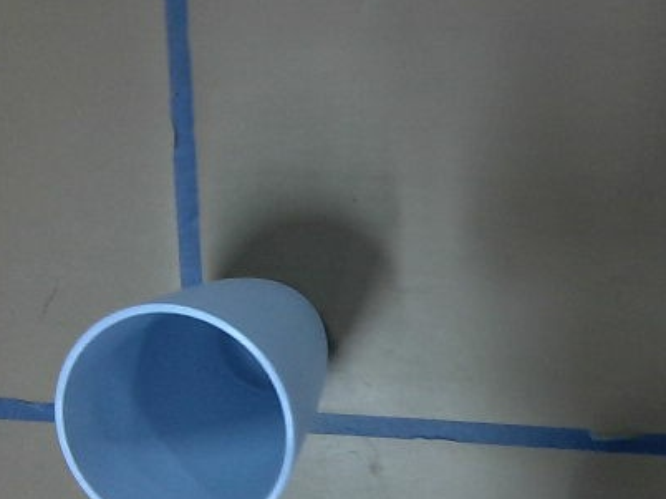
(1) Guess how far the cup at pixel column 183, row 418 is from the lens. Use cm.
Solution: 26.8 cm.
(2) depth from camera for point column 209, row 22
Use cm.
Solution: 29.7 cm.
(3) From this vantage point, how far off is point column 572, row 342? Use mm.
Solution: 289 mm.
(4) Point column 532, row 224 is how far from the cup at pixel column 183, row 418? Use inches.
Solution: 5.7 in.
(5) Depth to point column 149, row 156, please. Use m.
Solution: 0.310 m.
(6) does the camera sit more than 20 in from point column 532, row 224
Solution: No.
